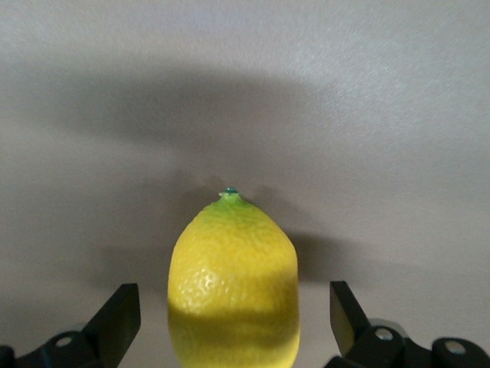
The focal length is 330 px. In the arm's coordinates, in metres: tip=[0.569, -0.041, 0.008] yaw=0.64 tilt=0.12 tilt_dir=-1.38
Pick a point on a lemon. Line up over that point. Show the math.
Lemon: pixel (233, 311)
Spot straight below the gripper: (235, 286)
Offset right in the image ≈ 0.004 m
Offset up in the image ≈ 0.018 m (measured in the arm's xy plane; from this camera angle, the point appears below the landing spot)
Image right, in the arm's axes = (cos(yaw), sin(yaw)) = (cos(0.64), sin(0.64)) = (0.802, 0.597)
Image up, in the arm's axes = (-sin(yaw), cos(yaw)) = (-0.597, 0.802)
Move = offset right · image right + offset up · image up = 0.004 · (0.802, 0.597) + 0.018 · (-0.597, 0.802) = (-0.008, 0.017) m
Target = tip + move = (0.569, -0.041) + (-0.008, 0.017) = (0.561, -0.024) m
Length of the move = √((-0.008)² + 0.017²) = 0.019 m
Lined up to begin with (within 0.02 m)? 0.019 < 0.02, so yes
